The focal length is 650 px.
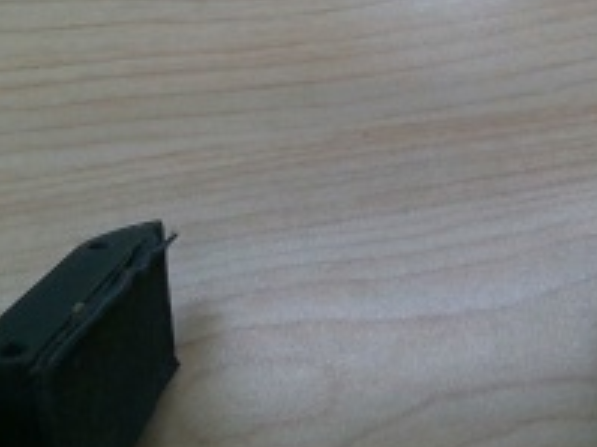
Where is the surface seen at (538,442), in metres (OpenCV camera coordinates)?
(0.036, 0.033, 0.094)

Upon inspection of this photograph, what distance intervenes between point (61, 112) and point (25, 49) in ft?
0.063

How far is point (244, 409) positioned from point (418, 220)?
0.043 meters

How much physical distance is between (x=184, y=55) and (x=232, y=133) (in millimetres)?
22

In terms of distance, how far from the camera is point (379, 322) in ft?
0.344

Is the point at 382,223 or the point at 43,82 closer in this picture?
the point at 382,223

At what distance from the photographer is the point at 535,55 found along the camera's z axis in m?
0.127

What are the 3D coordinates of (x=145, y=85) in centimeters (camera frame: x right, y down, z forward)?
(-3.0, -2.7, 13.2)

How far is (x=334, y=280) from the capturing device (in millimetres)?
109

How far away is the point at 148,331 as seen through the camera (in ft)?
0.273

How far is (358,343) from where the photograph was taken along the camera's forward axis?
0.104 m

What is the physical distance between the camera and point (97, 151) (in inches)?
4.93

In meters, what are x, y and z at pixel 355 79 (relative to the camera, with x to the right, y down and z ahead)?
(0.011, -0.028, 0.128)

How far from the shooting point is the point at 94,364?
7.1cm

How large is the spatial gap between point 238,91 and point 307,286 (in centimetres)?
4.3

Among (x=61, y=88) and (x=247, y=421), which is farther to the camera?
(x=61, y=88)

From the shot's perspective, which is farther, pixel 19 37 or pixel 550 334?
pixel 19 37

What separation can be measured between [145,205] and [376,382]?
0.051 m

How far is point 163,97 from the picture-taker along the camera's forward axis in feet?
0.426

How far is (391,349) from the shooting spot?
0.103m

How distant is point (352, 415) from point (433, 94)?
0.063 meters
